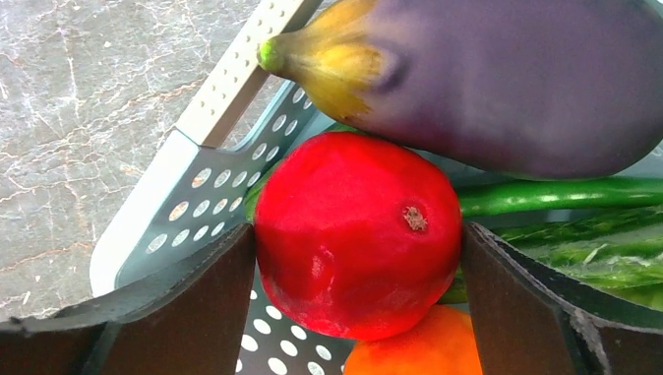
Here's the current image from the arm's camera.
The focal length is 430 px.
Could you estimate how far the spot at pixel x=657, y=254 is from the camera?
140 mm
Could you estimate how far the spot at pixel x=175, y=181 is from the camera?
142 mm
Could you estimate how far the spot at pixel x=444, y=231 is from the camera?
127 mm
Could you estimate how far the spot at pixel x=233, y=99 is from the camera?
137 mm
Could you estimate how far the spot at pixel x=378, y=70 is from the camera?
116 mm
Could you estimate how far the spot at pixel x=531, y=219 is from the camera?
182 mm
